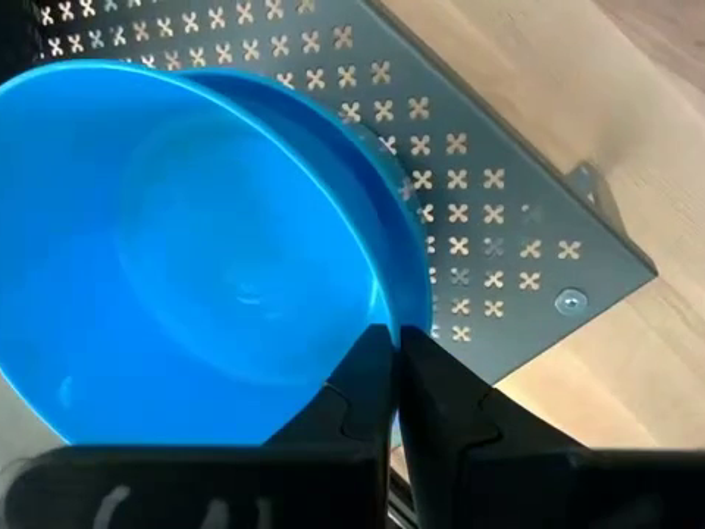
Checking: how far is point (x=373, y=74) from my camera right now, in cm?
Point (x=373, y=74) sits about 14.8 cm away.
Checking: how far is point (x=472, y=409) from my camera right now, in cm?
Point (x=472, y=409) sits about 6.8 cm away.
Checking: how far is point (x=241, y=132) from my camera right now, in cm?
Point (x=241, y=132) sits about 12.7 cm away.
Checking: how far is point (x=322, y=224) from my camera right now, in cm?
Point (x=322, y=224) sits about 13.4 cm away.
Checking: how far is point (x=492, y=272) from my camera right now, in cm?
Point (x=492, y=272) sits about 15.7 cm away.
Checking: how far is point (x=704, y=275) from my camera right now, in cm?
Point (x=704, y=275) sits about 25.3 cm away.
Let me know the depth of point (x=583, y=212). Report lengths in cm.
Approximately 13.9 cm.
Measure point (x=704, y=275) to point (x=583, y=212), straight line. Report lengths in cm.
approx 16.8 cm
